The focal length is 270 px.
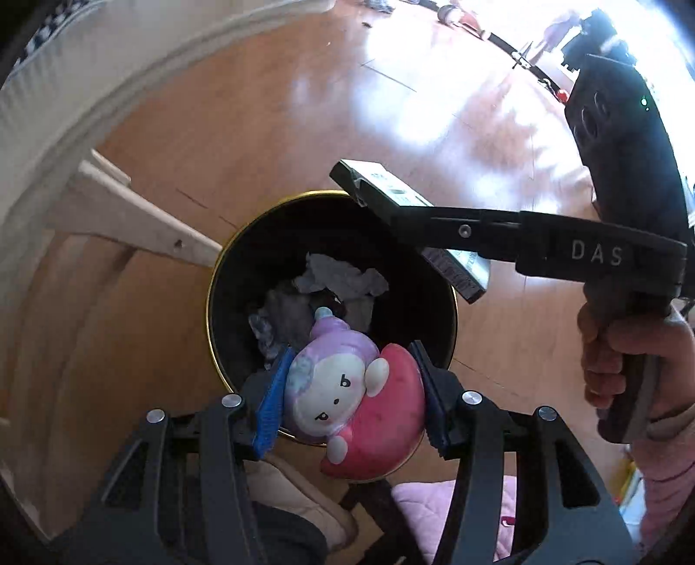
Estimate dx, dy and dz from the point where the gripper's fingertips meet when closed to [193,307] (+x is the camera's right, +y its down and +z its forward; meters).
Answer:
(-0.259, 0.007, 0.264)

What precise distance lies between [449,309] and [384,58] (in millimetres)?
1090

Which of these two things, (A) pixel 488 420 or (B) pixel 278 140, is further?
(B) pixel 278 140

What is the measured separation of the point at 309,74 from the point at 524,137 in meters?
0.982

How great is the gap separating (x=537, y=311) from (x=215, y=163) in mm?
883

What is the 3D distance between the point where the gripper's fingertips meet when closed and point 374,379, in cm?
3.3

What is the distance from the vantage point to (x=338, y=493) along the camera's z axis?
36.7 cm

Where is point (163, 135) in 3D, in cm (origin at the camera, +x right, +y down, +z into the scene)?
(-46.1, -36.7, 47.5)

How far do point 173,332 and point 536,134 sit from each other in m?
1.678

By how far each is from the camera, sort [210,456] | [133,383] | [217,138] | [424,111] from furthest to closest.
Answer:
[424,111] → [217,138] → [133,383] → [210,456]

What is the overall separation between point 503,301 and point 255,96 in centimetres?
84.4

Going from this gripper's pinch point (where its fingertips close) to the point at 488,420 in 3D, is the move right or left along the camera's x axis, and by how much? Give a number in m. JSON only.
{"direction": "right", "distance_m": 0.041}

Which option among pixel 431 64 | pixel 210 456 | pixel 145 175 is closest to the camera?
pixel 210 456

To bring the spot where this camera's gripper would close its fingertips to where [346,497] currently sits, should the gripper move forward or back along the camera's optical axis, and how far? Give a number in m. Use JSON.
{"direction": "forward", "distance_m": 0.228}

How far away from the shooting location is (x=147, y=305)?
369mm

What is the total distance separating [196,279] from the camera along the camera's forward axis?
1.343 ft

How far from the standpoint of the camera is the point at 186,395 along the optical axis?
34.8 cm

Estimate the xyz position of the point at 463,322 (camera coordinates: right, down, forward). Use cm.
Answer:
(24.6, 8.4, 52.9)

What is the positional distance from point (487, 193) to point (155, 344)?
87.0 cm

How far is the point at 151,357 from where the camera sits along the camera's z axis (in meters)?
0.344

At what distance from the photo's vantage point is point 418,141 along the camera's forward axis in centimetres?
65.5

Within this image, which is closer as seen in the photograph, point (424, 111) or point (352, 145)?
point (352, 145)

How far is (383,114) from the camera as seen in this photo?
653 millimetres

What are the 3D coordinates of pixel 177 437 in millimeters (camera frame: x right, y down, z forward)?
(-52, 47, 59)

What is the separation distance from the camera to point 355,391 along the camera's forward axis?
99 millimetres

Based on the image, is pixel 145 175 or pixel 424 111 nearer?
pixel 145 175

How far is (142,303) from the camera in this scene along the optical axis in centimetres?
36.6
